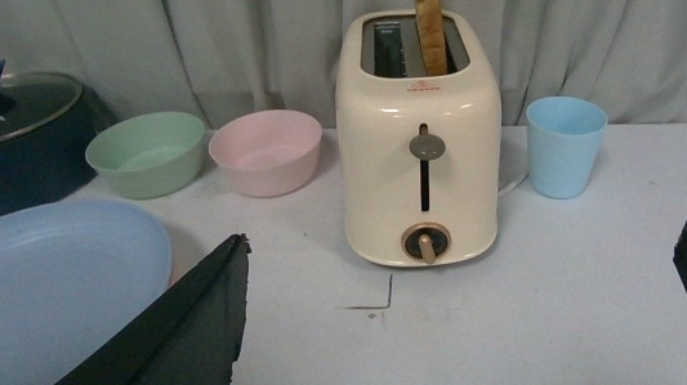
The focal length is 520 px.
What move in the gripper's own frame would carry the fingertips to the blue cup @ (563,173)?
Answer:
Right by 14.6 cm, down by 21.7 cm, forward by 32.3 cm
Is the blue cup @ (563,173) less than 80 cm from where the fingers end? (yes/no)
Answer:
Yes
